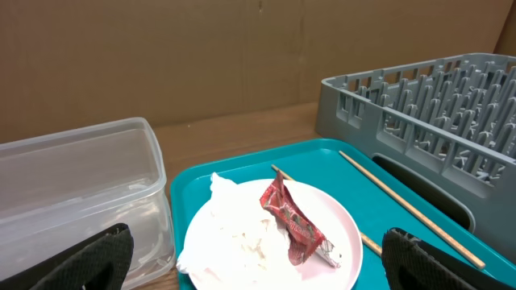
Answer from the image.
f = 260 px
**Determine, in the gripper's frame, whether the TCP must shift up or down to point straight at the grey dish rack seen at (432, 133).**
Down.

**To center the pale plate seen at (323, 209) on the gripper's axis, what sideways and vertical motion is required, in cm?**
8.0 cm to the right, 13.8 cm down.

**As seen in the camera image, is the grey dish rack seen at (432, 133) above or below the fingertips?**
Above.

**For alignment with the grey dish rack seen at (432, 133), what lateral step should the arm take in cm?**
21.0 cm to the right.

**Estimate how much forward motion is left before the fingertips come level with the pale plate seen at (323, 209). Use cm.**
18.1 cm.

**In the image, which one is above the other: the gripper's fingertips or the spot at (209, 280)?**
The gripper's fingertips.

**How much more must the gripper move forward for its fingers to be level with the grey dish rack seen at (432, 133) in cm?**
21.8 cm.

